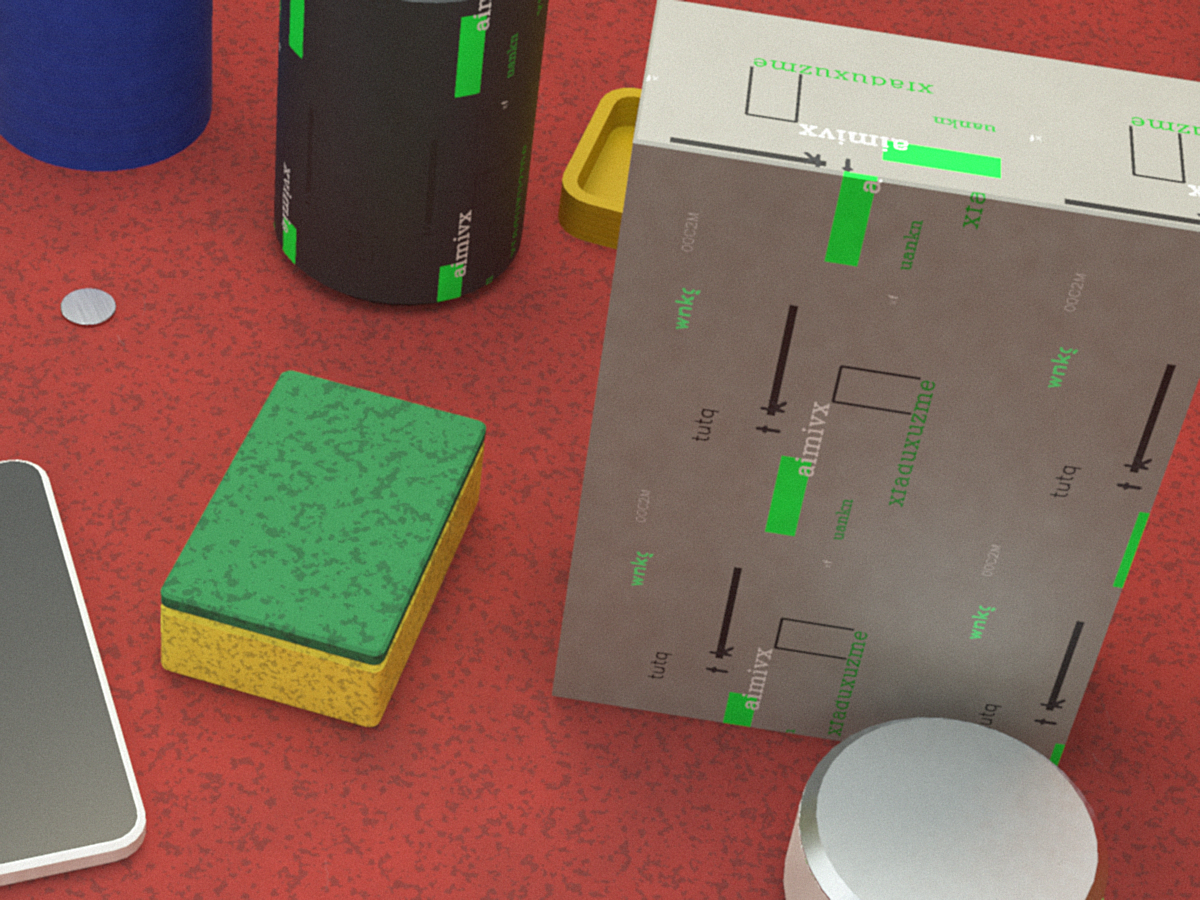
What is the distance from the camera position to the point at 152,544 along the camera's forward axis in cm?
78.2

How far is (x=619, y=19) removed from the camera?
1.014m

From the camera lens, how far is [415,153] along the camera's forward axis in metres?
0.822

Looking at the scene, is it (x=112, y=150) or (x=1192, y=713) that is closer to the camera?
(x=1192, y=713)

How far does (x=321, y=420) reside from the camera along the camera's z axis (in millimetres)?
781

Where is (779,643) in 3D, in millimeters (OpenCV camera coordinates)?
(51, 55, 728)

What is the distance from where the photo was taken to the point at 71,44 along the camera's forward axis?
2.859ft

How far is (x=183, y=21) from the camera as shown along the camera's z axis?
88.5 cm

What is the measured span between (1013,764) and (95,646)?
26.5cm

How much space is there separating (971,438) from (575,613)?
5.16 inches

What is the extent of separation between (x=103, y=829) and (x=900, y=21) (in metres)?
0.509

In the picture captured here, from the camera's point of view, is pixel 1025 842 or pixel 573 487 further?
pixel 573 487

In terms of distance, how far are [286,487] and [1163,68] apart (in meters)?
0.452

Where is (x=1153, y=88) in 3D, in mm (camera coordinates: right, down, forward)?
(142, -93, 654)

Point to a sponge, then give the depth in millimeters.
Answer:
[323, 548], 742 millimeters

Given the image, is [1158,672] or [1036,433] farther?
[1158,672]

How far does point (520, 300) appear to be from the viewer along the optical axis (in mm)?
884

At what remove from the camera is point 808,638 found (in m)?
0.726
